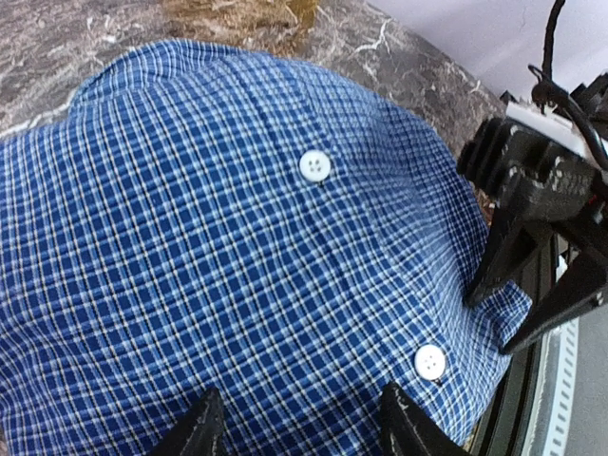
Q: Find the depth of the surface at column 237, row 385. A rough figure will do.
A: 10 cm.
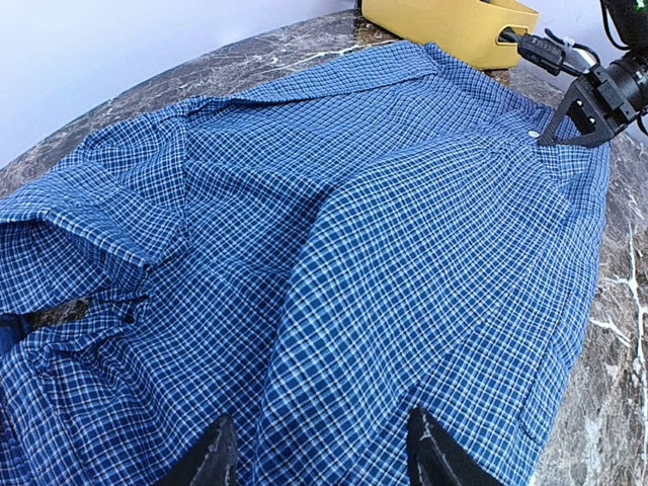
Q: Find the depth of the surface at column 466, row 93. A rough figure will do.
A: 36 cm.
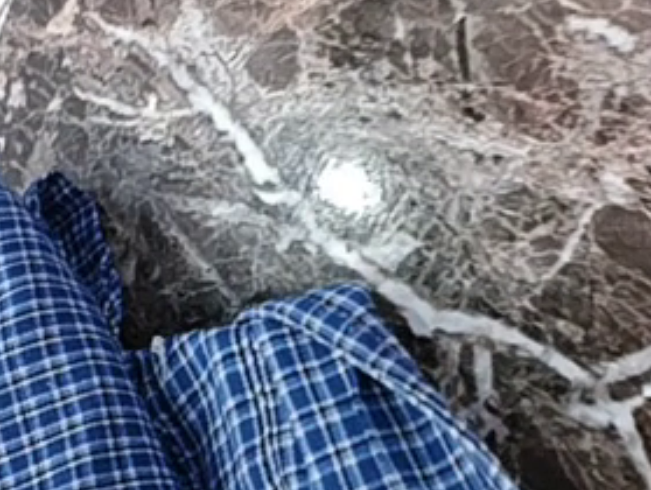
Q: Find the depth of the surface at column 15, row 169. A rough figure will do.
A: 24 cm.
